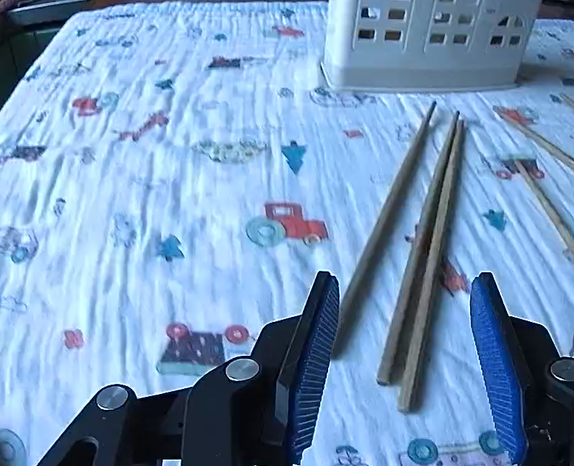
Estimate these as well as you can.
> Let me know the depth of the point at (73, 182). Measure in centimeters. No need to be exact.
28 cm
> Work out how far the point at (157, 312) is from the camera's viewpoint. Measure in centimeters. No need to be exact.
22 cm
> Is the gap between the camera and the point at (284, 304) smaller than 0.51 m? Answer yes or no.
yes
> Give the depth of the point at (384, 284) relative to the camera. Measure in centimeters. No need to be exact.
23 cm
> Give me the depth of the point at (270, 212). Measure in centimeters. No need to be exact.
26 cm
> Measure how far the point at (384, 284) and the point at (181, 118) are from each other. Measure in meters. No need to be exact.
0.20 m
